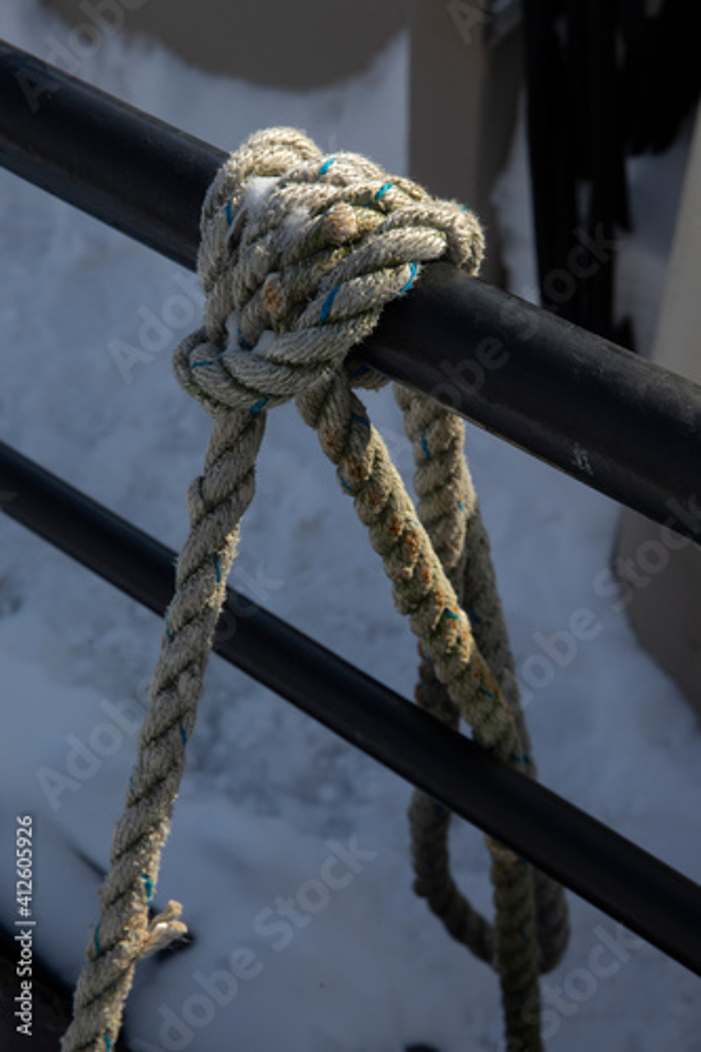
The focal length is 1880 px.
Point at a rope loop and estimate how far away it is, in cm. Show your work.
Location: (306, 268)
Edge pixels: (186, 390), (394, 177)
Span in pixels = √((394 - 186)² + (390 - 177)²) = 298 px
Actual span ≈ 12.0 cm
Depth = focal length × actual span / span in pixels = 1880 × 12.0 / 298 = 75.7 cm
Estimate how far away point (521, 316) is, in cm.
72.6
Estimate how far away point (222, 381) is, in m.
0.77
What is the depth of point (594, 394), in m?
0.71
